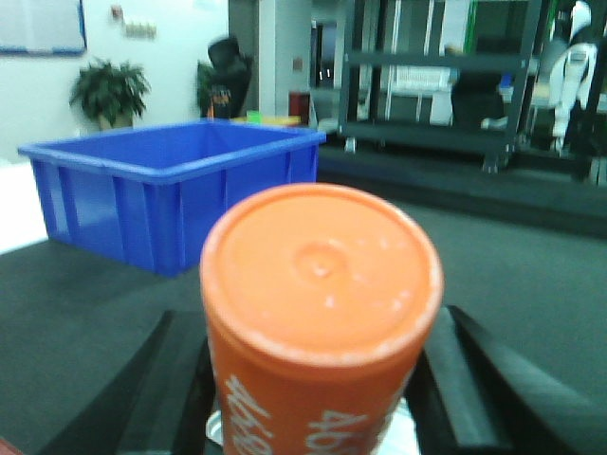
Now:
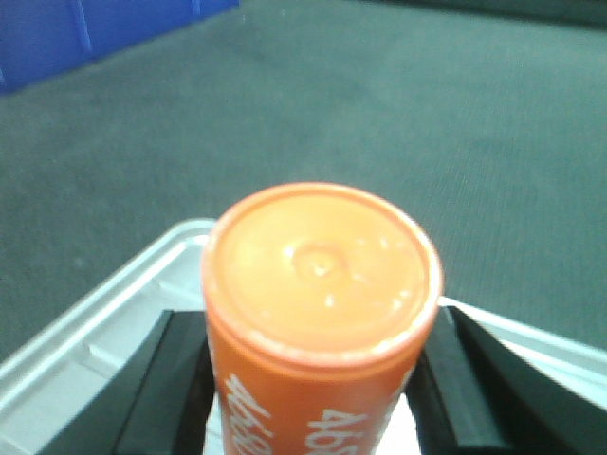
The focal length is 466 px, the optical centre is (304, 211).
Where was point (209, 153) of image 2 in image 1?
hidden
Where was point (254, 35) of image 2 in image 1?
hidden
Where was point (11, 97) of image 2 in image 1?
[192, 278]
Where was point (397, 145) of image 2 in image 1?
hidden
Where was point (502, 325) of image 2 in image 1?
hidden
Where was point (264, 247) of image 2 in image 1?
moved
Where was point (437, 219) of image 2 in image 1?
hidden
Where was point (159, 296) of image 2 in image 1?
hidden
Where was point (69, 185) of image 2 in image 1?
hidden
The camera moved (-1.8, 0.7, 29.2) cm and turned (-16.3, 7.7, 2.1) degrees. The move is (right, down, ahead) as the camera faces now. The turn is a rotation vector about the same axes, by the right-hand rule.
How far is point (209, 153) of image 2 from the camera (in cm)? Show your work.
In image 1: hidden, so can't triangulate
Depth by eye ≈ 34.2 cm
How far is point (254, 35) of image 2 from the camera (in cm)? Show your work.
In image 1: hidden, so can't triangulate
Depth by eye ≈ 59.9 cm
